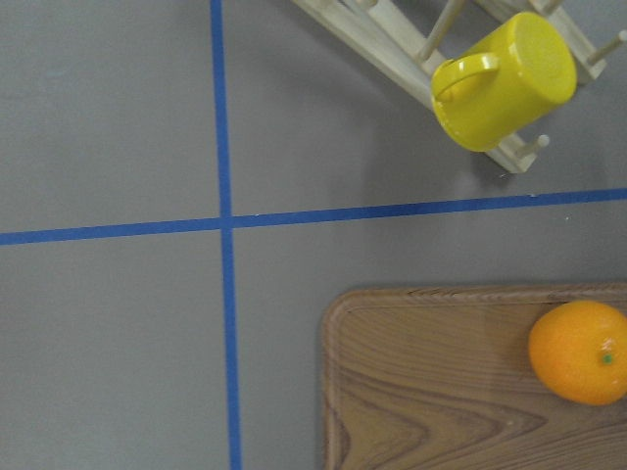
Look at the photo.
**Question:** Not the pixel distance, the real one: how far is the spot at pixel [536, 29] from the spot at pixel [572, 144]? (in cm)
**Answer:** 14.7 cm

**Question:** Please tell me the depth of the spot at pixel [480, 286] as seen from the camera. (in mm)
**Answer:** 388 mm

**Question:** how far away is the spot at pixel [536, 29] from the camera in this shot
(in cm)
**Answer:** 29.2 cm

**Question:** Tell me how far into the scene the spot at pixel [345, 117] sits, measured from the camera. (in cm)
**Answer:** 39.8 cm

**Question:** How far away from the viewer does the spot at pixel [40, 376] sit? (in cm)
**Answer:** 38.3 cm

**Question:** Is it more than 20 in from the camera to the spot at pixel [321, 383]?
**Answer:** no

